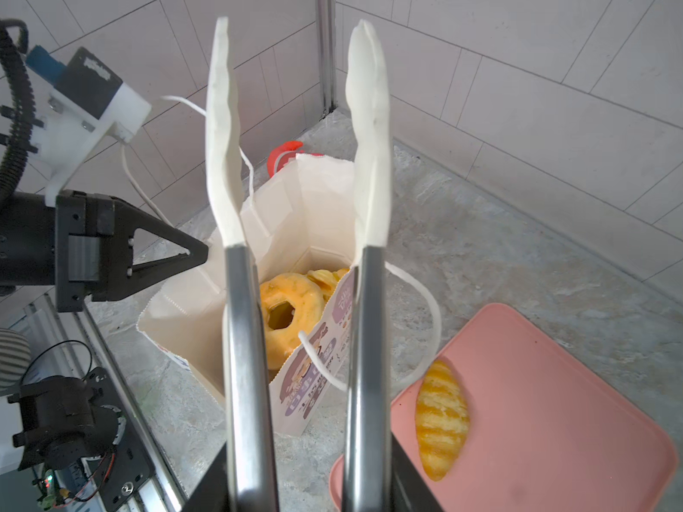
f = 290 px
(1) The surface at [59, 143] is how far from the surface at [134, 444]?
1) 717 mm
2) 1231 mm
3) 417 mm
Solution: 3
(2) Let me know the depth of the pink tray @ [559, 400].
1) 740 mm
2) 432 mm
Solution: 2
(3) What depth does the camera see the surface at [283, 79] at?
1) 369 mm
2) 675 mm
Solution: 2
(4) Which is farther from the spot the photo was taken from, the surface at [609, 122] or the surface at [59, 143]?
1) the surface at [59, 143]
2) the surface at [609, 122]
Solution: 2
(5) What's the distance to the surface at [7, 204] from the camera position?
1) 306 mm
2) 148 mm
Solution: 2
